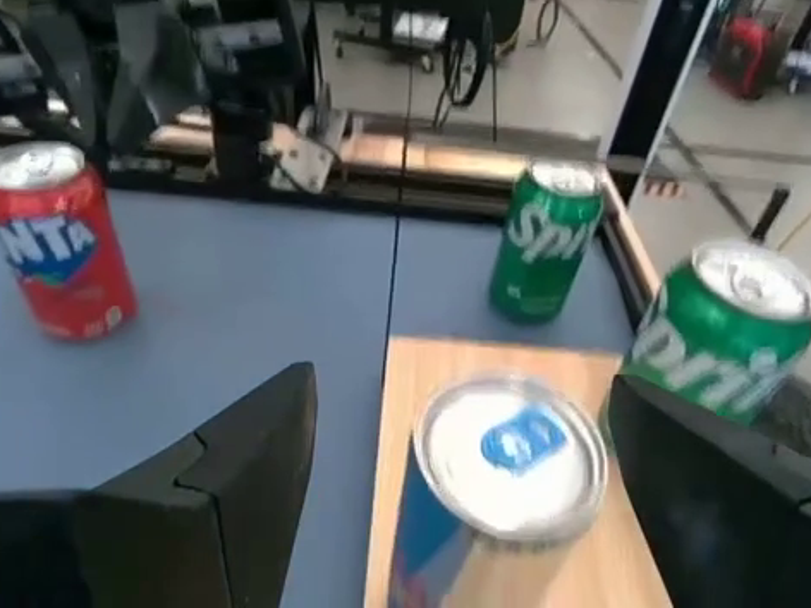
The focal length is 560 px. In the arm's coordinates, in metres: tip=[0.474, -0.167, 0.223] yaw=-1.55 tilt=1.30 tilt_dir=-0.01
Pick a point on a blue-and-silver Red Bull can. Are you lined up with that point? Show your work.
Blue-and-silver Red Bull can: at (504, 485)
Going straight down, the gripper lands at: (443, 521)
Error right in the image ≈ 0.015 m
Error up in the image ≈ 0.008 m
Image right, in the arm's axes = (cos(yaw), sin(yaw)) = (cos(-1.55), sin(-1.55)) = (0.021, -1.000)
Image up, in the arm's axes = (-sin(yaw), cos(yaw)) = (1.000, 0.021)
Move = error right × image right + error up × image up = 0.015 × (0.021, -1.000) + 0.008 × (1.000, 0.021) = (0.008, -0.015) m
Target = tip + move = (0.474, -0.167) + (0.008, -0.015) = (0.482, -0.182) m
Length of the move = √(0.008² + (-0.015)²) = 0.017 m
Lined up (within 0.02 m)? 0.017 < 0.02, so yes
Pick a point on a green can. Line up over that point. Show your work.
Green can: at (557, 205)
Going straight down, the gripper lands at: (443, 521)
Error right in the image ≈ 0.090 m
Error up in the image ≈ 0.267 m
Image right, in the arm's axes = (cos(yaw), sin(yaw)) = (cos(-1.55), sin(-1.55)) = (0.021, -1.000)
Image up, in the arm's axes = (-sin(yaw), cos(yaw)) = (1.000, 0.021)
Move = error right × image right + error up × image up = 0.090 × (0.021, -1.000) + 0.267 × (1.000, 0.021) = (0.269, -0.084) m
Target = tip + move = (0.474, -0.167) + (0.269, -0.084) = (0.743, -0.251) m
Length of the move = √(0.269² + (-0.084)²) = 0.282 m
Already lined up (within 0.02 m)? 0.282 ≥ 0.02, so no
